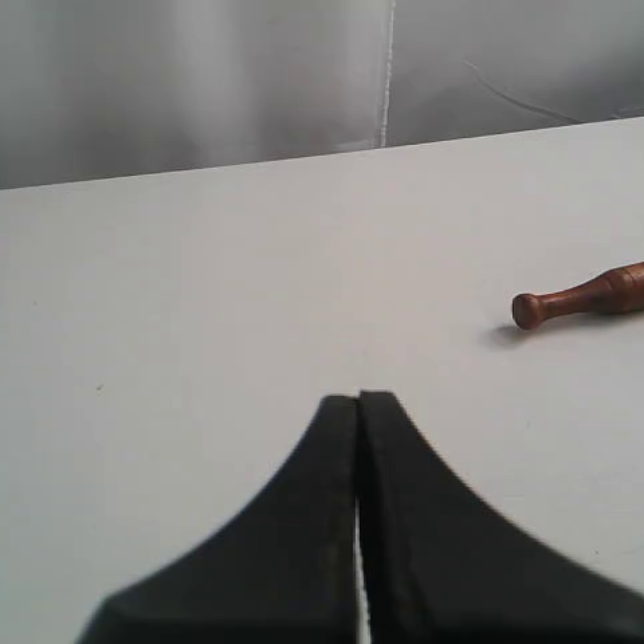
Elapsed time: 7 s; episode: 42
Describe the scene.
A dark gripper points out over a mostly empty white surface. A turned, reddish-brown wooden object lies at the right, partly out of view. Behind the surface is a greyish, slightly shiny backdrop.
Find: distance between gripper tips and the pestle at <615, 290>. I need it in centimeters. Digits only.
33.1
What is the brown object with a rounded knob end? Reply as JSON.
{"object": "wooden handle-like item, possibly a pestle"}
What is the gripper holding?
Nothing, it looks empty.
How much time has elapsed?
The elapsed time is 7 s.
